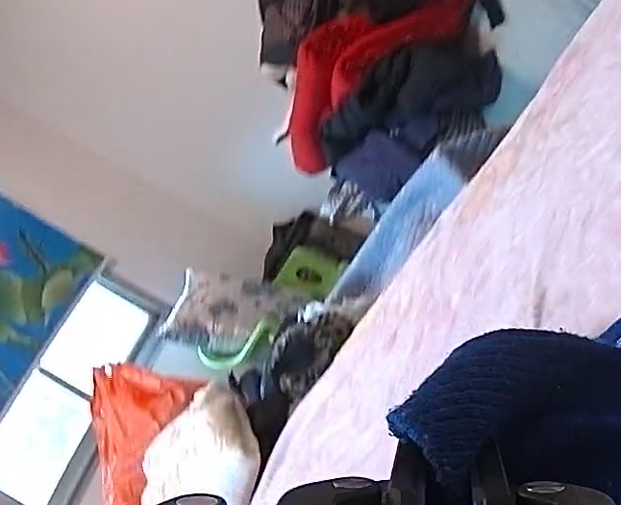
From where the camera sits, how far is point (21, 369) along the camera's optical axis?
2.529 m

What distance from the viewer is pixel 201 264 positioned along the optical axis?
3.145m

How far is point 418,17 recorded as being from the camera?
1823 millimetres

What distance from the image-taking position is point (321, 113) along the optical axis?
194.9 centimetres

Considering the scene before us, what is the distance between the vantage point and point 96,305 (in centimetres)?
284.5

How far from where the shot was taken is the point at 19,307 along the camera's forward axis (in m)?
2.668

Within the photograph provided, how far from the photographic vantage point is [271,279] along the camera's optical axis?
2.964m

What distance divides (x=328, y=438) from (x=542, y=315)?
1.299 feet

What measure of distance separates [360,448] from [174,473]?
0.570m

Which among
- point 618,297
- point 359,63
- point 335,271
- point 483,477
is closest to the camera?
point 483,477

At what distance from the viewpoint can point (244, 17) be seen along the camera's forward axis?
258.1cm

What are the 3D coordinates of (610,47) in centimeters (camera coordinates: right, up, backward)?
(22.9, 16.4, -51.1)

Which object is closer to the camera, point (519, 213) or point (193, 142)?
point (519, 213)

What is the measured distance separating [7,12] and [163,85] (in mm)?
856

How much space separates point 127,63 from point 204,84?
1.205ft

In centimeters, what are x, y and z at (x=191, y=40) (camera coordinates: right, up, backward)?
(-48.6, 82.3, -271.8)

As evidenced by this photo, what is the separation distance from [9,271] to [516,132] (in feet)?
8.266

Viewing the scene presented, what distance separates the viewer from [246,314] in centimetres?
255.5

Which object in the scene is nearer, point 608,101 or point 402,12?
point 608,101

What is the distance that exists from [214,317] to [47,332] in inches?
27.42

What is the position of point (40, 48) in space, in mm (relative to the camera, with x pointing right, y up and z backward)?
(-1226, 896, -2955)

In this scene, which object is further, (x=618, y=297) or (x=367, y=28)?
(x=367, y=28)

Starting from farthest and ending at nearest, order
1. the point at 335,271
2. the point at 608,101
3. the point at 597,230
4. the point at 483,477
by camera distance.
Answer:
the point at 335,271 → the point at 608,101 → the point at 597,230 → the point at 483,477
